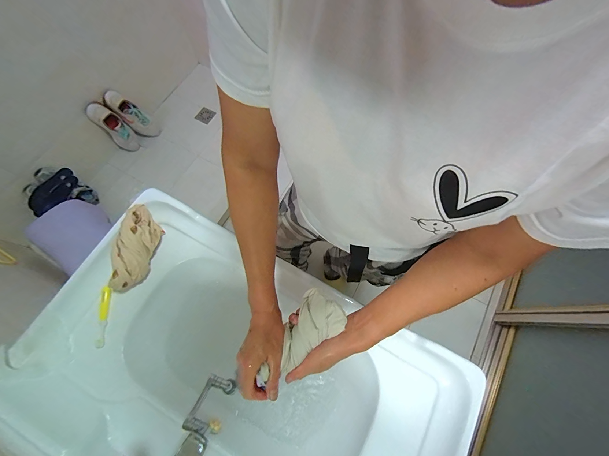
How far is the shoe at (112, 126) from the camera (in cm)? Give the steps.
Edges: (89, 103), (137, 150)
Actual size parallel to the image plane ≈ 36.0 cm
Size in the image = √((137 - 89)² + (150 - 103)²) = 67 px
Focal length ≈ 260 px
Distance from the camera = focal length × actual size / size in the image = 260 × 36.0 / 67 = 139.7 cm
